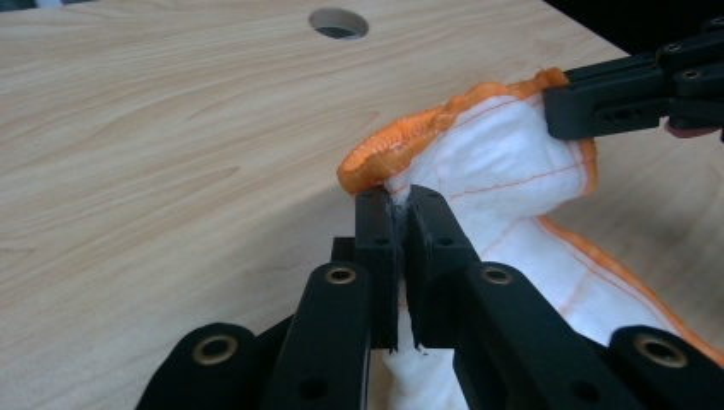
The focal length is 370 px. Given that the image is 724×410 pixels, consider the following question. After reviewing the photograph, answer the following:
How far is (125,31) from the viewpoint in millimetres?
253

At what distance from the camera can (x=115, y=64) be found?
0.232 m

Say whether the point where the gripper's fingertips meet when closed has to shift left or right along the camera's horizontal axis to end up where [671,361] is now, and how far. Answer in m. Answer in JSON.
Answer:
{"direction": "right", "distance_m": 0.036}

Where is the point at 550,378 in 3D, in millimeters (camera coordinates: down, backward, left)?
(23, -48, -25)

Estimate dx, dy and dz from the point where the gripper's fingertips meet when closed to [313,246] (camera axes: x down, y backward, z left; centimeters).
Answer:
(1.2, -6.4, 3.3)

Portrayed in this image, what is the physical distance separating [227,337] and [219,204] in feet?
0.442

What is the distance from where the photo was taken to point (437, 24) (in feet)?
1.089

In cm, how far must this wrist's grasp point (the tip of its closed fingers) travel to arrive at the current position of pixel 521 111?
7.7

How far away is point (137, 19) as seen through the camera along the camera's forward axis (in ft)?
0.864

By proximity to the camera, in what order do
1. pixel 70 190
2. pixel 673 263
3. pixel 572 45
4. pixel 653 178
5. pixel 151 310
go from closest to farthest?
pixel 151 310, pixel 70 190, pixel 673 263, pixel 653 178, pixel 572 45

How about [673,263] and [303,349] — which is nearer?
[303,349]

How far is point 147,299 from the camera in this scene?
0.151m

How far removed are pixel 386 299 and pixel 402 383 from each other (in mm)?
69

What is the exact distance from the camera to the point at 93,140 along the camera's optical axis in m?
0.194

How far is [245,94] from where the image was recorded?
0.769 ft

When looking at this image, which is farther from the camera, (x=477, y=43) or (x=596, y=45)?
(x=596, y=45)

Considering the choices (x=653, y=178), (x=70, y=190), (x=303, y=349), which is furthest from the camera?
(x=653, y=178)

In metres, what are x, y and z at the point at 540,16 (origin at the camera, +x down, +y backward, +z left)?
(-0.195, -0.380, -0.184)

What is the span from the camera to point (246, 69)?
250mm

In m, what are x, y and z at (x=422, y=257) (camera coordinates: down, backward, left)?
(0.011, -0.079, -0.013)

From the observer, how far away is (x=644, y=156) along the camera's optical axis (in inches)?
10.48

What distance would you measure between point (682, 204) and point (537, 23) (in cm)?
22.5

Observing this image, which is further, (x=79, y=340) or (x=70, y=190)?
(x=70, y=190)

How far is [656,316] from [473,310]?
0.172m

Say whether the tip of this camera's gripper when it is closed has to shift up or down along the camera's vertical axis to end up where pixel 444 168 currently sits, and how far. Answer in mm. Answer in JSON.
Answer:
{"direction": "up", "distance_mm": 20}

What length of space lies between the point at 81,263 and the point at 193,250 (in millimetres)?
44

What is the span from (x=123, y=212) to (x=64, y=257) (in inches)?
1.14
